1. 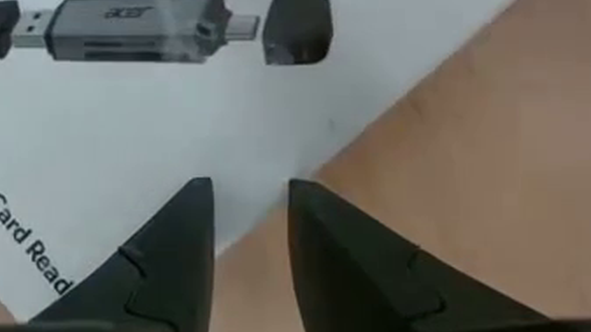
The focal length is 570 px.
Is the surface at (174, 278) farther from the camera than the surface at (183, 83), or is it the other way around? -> surface at (183, 83)
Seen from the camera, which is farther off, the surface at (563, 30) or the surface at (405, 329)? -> surface at (563, 30)
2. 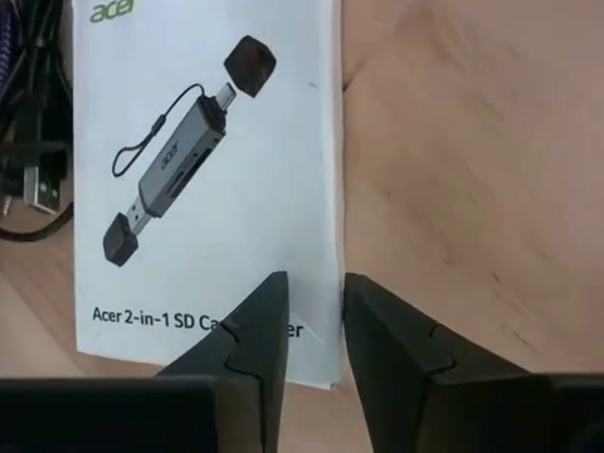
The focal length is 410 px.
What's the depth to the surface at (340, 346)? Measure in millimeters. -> 112
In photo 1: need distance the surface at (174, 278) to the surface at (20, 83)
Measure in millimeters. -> 63
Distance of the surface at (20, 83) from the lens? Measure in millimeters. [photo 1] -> 106
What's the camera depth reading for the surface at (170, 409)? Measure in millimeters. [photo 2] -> 34
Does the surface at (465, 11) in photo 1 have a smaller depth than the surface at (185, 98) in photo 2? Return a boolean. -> true
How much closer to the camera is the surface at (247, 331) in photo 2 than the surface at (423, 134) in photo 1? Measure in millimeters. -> 44
